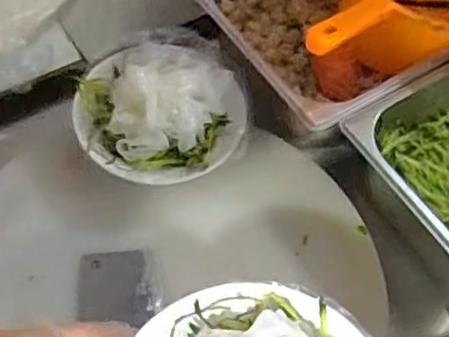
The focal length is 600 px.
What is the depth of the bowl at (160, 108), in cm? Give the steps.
Edges: (72, 108), (249, 108)
True size: about 19.5 cm
Apparent size = 249 - 72 = 177 px
Distance from the camera = focal length * true size / apparent size = 600 * 19.5 / 177 = 66.1 cm
